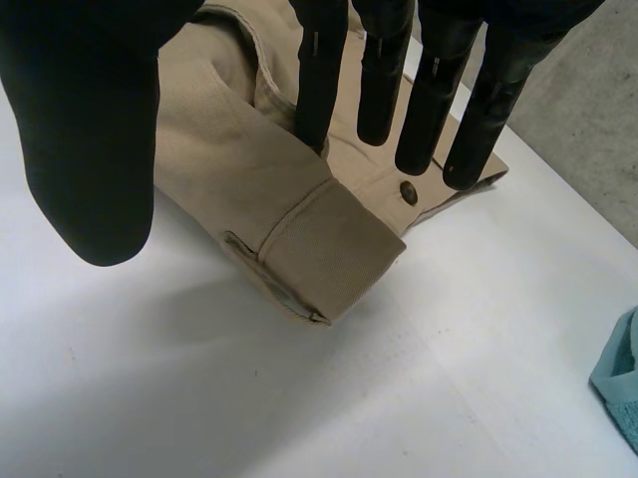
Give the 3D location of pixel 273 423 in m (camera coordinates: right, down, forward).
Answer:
(-0.016, 0.071, 0.148)

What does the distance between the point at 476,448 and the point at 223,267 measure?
148 millimetres

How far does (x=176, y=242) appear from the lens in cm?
18.3

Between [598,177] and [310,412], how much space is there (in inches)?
25.16

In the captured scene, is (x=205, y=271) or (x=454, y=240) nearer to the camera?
(x=205, y=271)

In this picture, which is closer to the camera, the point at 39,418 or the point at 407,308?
the point at 39,418

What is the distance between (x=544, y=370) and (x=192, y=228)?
0.236 m

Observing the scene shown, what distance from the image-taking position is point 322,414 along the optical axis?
0.160 metres

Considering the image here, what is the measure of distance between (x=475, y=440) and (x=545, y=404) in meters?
0.073

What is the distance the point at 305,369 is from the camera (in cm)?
17.0

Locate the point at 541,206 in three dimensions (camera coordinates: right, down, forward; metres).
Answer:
(0.274, -0.035, 0.472)

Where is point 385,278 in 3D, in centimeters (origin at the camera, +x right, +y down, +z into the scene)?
(4.2, 2.6, 23.6)

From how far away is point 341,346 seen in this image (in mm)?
187

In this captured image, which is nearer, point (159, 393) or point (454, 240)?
point (159, 393)

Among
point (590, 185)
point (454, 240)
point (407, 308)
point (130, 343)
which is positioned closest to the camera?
point (130, 343)

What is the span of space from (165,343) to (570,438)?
22.7 cm

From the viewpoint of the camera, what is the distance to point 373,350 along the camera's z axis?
0.638 ft

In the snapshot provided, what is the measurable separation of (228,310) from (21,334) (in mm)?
74

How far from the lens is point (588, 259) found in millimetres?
431

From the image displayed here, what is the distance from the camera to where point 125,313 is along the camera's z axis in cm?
15.1

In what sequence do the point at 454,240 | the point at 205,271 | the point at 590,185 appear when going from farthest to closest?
the point at 590,185
the point at 454,240
the point at 205,271

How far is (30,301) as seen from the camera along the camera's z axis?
5.46 inches

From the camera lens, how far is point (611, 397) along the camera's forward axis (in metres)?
0.250
